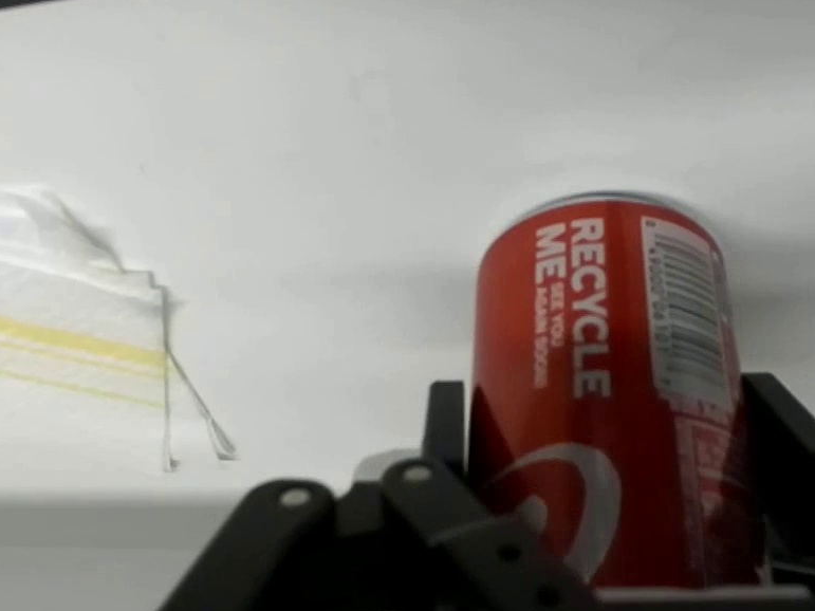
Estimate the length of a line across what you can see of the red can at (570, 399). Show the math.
Physical span: about 5.2 cm
Opposite edges: (471, 411), (738, 381)
Span in the image = sqrt((738 - 471)^2 + (411 - 381)^2) = 269 px
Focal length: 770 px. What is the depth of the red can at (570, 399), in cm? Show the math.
Depth = focal length * physical span / span in the image = 770 * 5.2 / 269 = 14.9 cm
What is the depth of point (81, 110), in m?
0.156
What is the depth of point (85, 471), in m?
0.335
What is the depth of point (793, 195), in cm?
16.1
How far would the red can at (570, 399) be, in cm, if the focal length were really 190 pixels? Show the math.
Depth = focal length * physical span / span in the image = 190 * 5.2 / 269 = 3.7 cm
